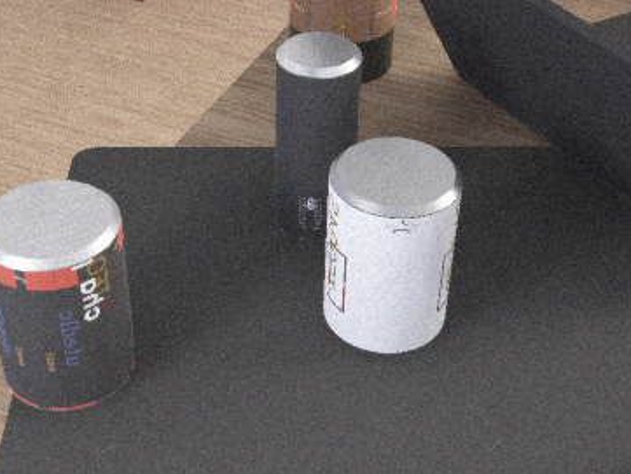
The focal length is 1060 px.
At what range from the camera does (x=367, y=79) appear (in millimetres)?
870

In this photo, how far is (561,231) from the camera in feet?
2.380

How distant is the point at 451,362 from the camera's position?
0.628 meters

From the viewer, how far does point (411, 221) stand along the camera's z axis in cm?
56.4

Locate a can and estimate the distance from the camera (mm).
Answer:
[390,243], 573 mm

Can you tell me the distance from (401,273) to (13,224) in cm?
20.9

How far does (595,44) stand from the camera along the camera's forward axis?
1.939 feet

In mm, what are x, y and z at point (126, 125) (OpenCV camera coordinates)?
(-428, -253, 2382)

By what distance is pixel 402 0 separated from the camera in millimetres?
988

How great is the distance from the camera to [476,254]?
70.4 cm

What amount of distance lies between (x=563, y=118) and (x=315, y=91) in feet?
0.661

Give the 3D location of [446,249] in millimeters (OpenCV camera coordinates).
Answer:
(73, 7, 595)

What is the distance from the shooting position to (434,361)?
0.629 metres
